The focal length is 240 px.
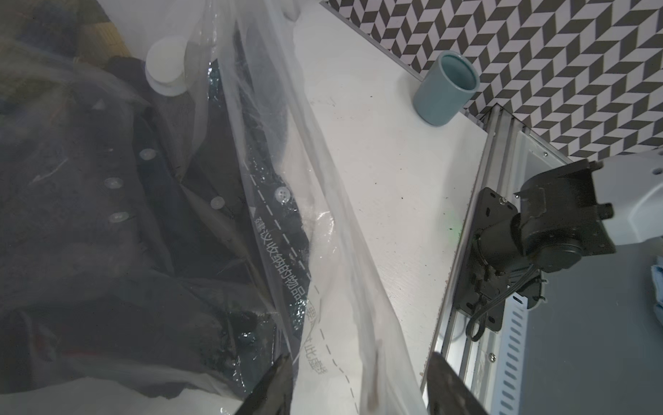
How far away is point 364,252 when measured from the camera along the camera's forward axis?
28.9 cm

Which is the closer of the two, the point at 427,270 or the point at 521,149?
the point at 427,270

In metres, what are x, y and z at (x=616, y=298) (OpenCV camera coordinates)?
(0.486, 0.145, 0.390)

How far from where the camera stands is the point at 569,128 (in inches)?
18.05

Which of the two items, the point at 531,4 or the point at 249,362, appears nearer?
the point at 249,362

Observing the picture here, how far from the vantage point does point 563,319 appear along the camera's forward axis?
1.126ft

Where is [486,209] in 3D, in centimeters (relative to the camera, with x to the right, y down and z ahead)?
(23.2, 0.4, 35.4)

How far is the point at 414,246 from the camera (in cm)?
31.9

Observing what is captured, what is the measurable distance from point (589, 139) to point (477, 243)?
372 mm

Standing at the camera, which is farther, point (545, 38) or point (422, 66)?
point (422, 66)

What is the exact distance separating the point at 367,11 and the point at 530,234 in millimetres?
473

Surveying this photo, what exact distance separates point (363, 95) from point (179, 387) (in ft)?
1.327

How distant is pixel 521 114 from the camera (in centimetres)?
47.7

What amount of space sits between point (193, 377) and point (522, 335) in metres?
0.389

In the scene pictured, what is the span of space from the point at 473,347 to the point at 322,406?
0.641 feet

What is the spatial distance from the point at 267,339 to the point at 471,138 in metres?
0.438

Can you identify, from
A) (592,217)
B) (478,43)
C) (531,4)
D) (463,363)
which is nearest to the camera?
(592,217)

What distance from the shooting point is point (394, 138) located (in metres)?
0.380

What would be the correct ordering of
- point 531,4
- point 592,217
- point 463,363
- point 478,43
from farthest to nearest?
1. point 478,43
2. point 531,4
3. point 463,363
4. point 592,217

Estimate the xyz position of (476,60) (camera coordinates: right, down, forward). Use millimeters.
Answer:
(272, -258, 452)

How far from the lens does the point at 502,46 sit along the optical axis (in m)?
0.424

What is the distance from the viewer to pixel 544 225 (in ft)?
0.705

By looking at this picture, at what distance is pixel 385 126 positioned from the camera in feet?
1.258
